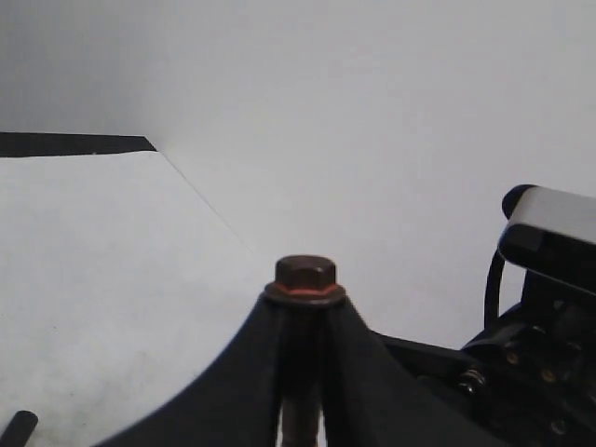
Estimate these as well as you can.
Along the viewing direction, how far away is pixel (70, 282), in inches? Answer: approx. 19.0 in
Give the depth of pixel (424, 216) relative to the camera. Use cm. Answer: approx. 68.3 cm
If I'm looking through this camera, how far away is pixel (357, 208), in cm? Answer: approx. 71.9 cm
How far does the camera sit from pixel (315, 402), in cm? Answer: approx. 11.0 cm
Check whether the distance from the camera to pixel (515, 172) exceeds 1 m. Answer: no
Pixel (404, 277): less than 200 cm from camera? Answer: yes
